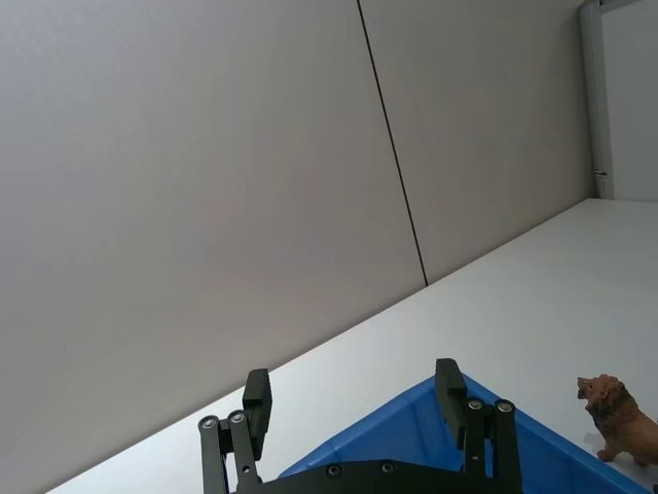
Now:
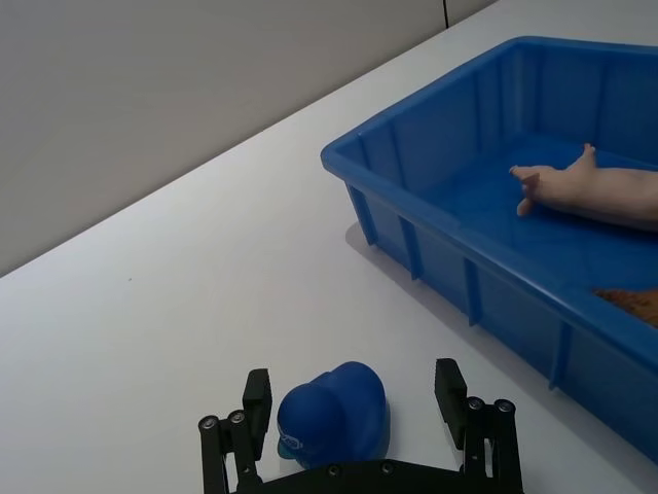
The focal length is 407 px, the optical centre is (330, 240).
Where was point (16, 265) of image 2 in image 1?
out of view
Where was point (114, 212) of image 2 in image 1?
[111, 457]
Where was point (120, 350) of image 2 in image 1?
out of view
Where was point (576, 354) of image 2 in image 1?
out of view
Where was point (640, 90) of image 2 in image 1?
[535, 454]
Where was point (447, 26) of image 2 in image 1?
[426, 284]
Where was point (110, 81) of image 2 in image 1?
[132, 349]
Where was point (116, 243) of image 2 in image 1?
out of view
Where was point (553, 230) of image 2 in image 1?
out of view
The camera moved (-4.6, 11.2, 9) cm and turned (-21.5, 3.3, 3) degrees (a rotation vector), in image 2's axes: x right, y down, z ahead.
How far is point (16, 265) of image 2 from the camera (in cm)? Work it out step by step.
Same point in image 1: out of view, so can't triangulate
Depth ≈ 40.3 cm
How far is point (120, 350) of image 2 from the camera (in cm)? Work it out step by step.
Same point in image 1: out of view, so can't triangulate
Depth ≈ 26.9 cm
